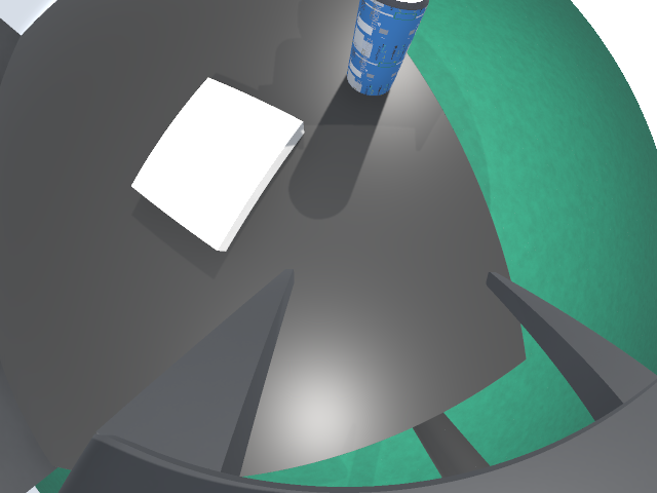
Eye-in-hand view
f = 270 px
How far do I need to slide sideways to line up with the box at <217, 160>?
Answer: 0.141 metres to the left to line up with the box.
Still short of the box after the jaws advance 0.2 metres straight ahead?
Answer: No.
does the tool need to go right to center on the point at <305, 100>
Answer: No.
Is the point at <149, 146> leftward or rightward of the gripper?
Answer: My answer: left.
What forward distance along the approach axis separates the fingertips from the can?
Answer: Estimated 0.108 metres.
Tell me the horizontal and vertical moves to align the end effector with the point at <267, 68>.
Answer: Needs 0.111 metres to the left and 0.165 metres up to point at the point at <267, 68>.
